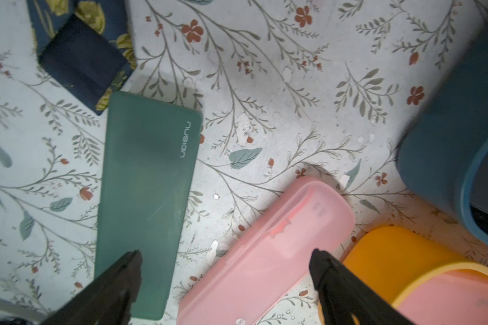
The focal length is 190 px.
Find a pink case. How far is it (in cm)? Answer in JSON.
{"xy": [309, 220], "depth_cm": 18.0}
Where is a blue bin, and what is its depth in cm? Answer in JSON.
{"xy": [452, 136], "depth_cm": 13.6}
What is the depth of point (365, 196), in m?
0.197
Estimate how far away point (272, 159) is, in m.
0.179
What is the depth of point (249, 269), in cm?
18.8
